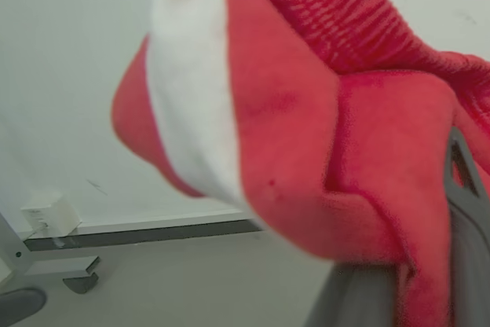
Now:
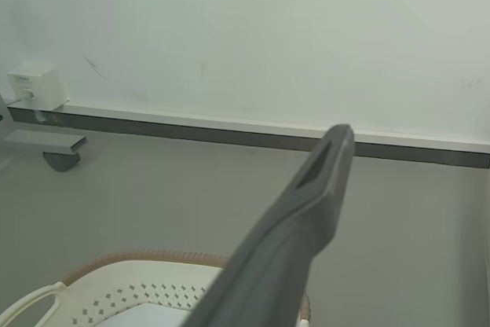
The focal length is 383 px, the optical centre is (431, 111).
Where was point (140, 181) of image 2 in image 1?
[155, 289]
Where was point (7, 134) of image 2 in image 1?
[27, 268]
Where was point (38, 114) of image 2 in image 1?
[57, 240]
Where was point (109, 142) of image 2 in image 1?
[124, 255]
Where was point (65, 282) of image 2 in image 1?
out of view
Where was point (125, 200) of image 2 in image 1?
[142, 311]
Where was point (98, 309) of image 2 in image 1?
out of view
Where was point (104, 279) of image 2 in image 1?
out of view
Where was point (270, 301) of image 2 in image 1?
on the gripper
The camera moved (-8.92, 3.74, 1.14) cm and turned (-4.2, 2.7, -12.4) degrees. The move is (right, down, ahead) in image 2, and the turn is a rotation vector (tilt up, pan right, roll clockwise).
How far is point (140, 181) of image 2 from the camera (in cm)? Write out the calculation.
Same point in image 1: (155, 289)
Lens distortion: too large to triangulate
Depth ≈ 76.4 cm
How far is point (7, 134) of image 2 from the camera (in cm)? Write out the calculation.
Same point in image 1: (27, 268)
Lens distortion: too large to triangulate
Depth ≈ 73.7 cm
